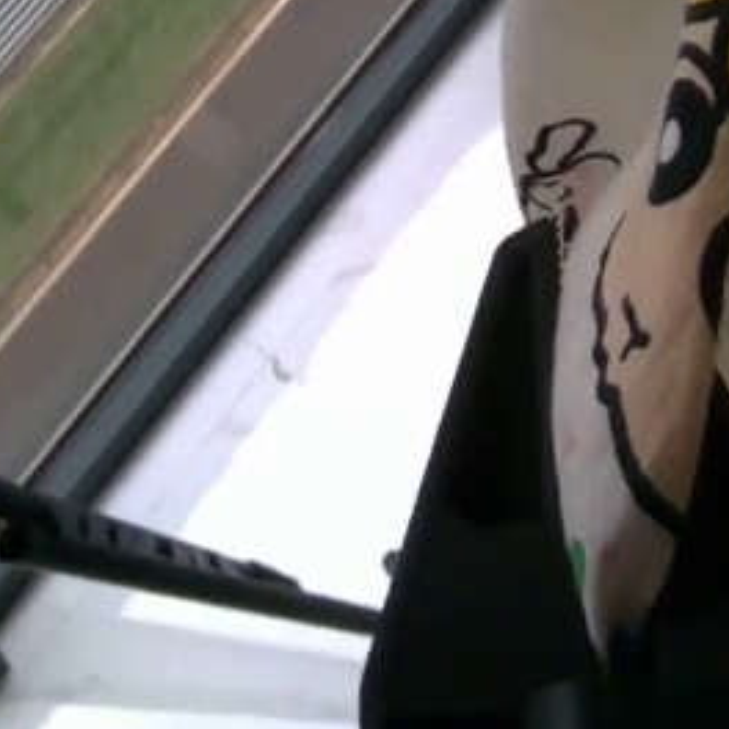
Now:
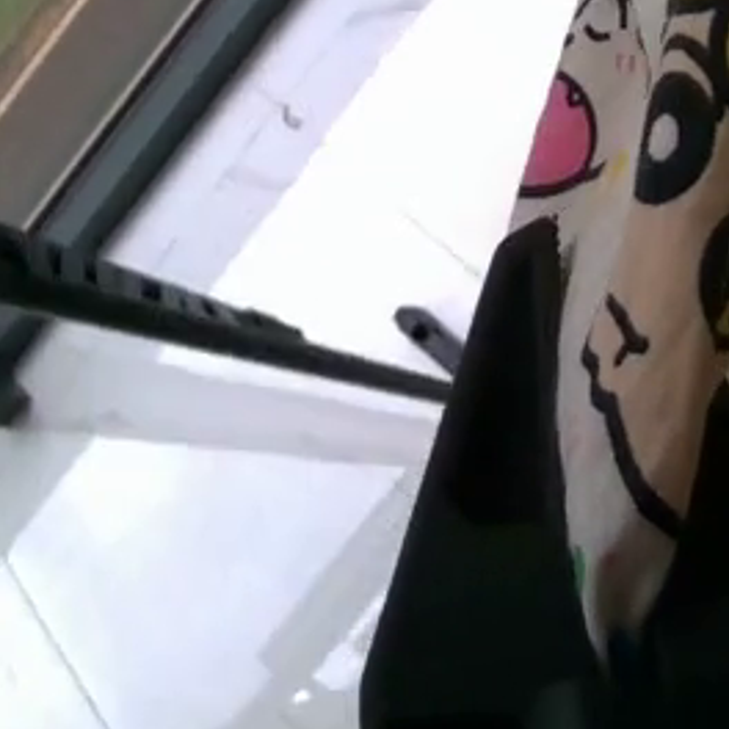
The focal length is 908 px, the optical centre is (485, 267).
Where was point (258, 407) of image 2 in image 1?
[235, 659]
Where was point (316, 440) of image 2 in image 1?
[294, 692]
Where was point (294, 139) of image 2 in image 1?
[283, 390]
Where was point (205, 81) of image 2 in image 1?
[191, 333]
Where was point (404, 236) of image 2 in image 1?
[381, 475]
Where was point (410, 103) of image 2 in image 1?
[384, 348]
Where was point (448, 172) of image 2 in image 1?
[422, 412]
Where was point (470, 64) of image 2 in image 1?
[440, 310]
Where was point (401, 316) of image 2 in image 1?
[380, 556]
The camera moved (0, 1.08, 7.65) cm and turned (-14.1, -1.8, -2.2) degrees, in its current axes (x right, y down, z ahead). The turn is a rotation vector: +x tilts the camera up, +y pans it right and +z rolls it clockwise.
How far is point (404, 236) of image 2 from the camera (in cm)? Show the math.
Match in image 1: (381, 475)
Lens distortion: small
Corrected for the turn = (381, 475) rotated by (14.1, 1.8, 2.2) degrees = (409, 244)
Disparity in y = 244 − 236 = 8 px, too small to triangulate
Depth by eye ≈ 120.3 cm
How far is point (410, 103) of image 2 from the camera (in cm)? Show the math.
Match in image 1: (384, 348)
Lens distortion: small
Corrected for the turn = (384, 348) rotated by (14.1, 1.8, 2.2) degrees = (413, 120)
Disparity in y = 120 − 103 = 17 px
Pixels from centre = 120 − 267 = -147 px
Depth = (focal length × move down − pixels from centre × move ahead) ÷ disparity = (908 × 1.08 − (-147) × 7.65) ÷ 17 = (980.64 − (-1124.55)) ÷ 17 = 2105.19 ÷ 17 = 123.8 cm
